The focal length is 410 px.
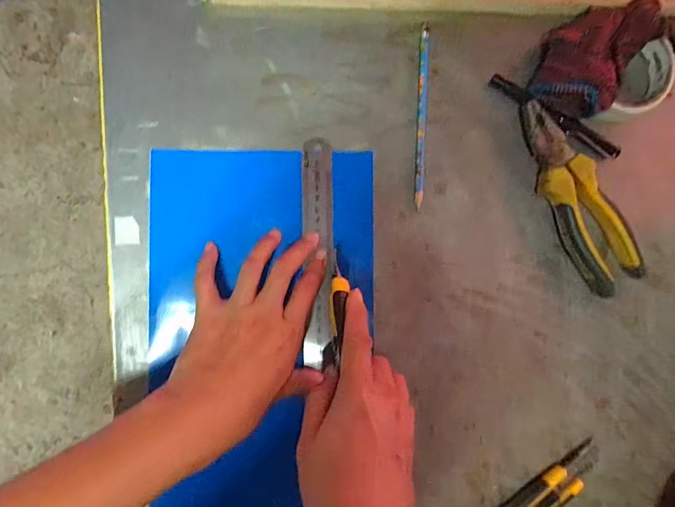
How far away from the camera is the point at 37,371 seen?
1.053 m

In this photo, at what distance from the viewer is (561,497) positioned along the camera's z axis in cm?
38.1

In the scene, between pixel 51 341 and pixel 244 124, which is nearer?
pixel 244 124

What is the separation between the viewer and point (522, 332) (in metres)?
0.399

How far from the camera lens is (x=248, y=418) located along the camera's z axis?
29.6cm

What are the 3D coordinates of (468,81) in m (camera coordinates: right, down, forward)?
(0.125, -0.164, 0.395)

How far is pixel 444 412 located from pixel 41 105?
1.207m

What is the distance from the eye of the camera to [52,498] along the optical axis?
0.735 feet

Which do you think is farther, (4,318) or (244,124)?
(4,318)

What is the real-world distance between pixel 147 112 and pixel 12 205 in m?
0.936

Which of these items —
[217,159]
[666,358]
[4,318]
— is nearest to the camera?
[217,159]

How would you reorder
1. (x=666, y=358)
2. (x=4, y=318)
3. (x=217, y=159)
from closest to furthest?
(x=217, y=159), (x=666, y=358), (x=4, y=318)

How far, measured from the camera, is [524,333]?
0.399m

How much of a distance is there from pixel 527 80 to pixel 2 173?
1.216 metres

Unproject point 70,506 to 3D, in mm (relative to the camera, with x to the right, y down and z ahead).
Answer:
(-147, 139, 228)

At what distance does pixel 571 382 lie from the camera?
403mm

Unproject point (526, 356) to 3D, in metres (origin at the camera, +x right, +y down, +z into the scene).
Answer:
(0.182, 0.099, 0.399)

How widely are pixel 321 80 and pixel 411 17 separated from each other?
0.326 feet

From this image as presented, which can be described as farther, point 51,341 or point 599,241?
point 51,341

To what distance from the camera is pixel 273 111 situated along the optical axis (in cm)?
37.9

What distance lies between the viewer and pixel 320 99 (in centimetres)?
38.1

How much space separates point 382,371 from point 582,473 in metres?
0.248

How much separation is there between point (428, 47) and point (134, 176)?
0.292 m
